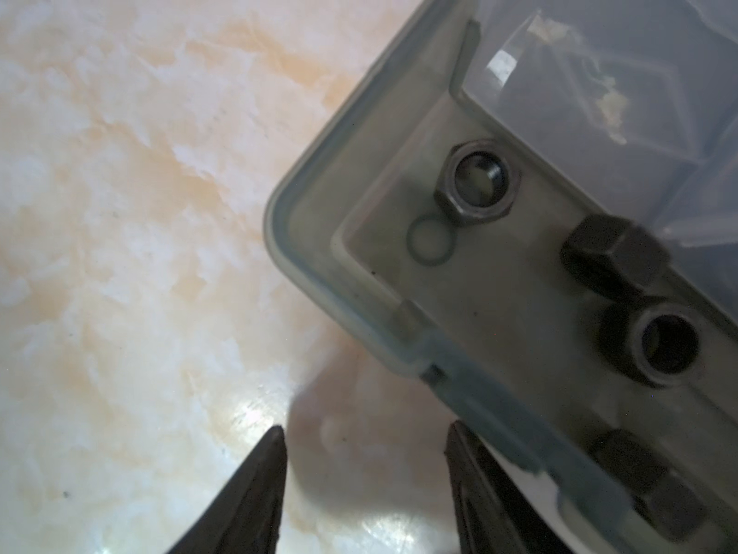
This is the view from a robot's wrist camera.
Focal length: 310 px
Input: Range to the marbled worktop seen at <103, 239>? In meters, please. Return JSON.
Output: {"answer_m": 0.105}
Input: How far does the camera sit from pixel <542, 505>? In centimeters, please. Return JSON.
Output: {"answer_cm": 9.2}
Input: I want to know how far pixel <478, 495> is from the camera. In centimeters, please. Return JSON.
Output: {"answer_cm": 7.3}
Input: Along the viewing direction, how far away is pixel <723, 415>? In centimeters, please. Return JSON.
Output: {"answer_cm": 9.1}
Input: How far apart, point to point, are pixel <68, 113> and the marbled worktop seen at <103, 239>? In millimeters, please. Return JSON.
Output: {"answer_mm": 43}
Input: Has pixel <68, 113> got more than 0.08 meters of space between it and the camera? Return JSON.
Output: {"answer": true}
